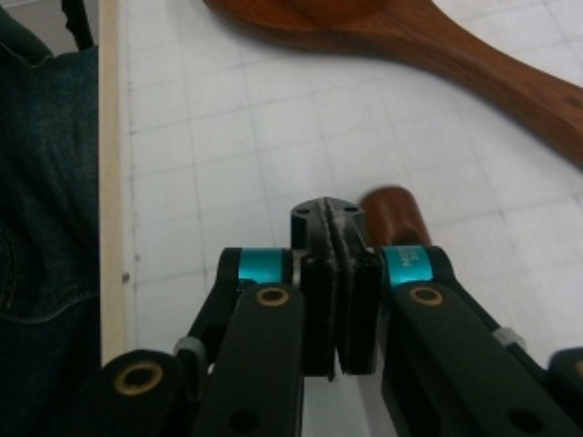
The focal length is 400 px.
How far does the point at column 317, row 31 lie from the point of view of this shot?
approx. 14.4 cm
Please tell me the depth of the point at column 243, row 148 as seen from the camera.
approx. 14.3 cm
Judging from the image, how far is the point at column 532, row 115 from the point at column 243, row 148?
approx. 9.6 cm
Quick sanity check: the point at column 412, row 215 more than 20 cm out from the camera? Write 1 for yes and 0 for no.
0
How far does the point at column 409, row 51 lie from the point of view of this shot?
approx. 14.1 cm
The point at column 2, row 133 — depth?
approx. 23.9 cm
